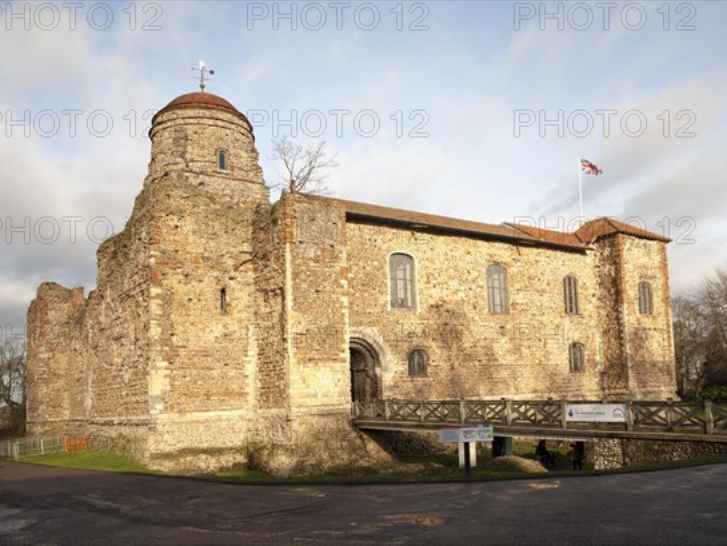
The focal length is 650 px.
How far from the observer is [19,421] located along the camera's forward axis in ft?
147

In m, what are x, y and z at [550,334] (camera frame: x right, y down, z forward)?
(8.12, 2.67, 28.06)

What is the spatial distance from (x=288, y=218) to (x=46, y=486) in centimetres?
1005

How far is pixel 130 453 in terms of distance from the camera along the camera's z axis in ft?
68.1

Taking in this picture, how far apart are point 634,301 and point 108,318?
75.4 ft

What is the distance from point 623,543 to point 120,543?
7.28 metres

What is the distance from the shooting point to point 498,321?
2653cm

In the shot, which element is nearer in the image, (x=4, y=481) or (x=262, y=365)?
(x=4, y=481)

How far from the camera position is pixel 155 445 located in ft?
62.9

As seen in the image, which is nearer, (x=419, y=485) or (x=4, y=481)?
(x=419, y=485)

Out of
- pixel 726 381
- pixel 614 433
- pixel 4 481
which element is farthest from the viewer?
pixel 726 381

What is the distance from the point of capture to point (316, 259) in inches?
838

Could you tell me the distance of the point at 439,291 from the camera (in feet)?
82.3

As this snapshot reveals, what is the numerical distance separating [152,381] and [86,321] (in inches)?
414

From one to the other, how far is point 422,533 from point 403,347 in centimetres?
1410

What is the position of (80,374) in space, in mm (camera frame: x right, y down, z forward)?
(-12666, 4543, 29375)

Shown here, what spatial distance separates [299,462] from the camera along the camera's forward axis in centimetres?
1909

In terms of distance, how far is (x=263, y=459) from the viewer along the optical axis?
1955cm

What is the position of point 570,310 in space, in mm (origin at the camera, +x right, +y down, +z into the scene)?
(9376, 1694, 29241)

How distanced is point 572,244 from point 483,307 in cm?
644

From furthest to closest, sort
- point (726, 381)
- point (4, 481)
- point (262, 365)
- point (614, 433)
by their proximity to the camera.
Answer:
point (726, 381) → point (262, 365) → point (4, 481) → point (614, 433)

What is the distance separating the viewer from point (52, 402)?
30887 mm
